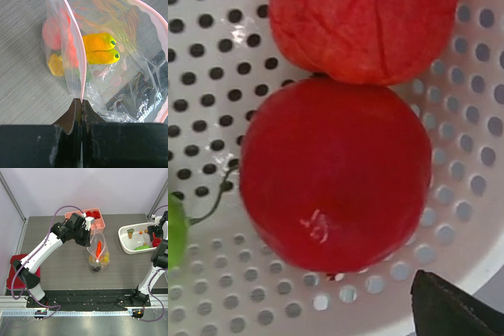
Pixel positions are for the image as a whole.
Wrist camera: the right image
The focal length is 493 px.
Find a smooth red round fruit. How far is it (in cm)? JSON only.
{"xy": [336, 173], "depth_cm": 16.6}
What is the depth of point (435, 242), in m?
0.198
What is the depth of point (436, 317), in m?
0.123
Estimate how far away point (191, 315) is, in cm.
20.4
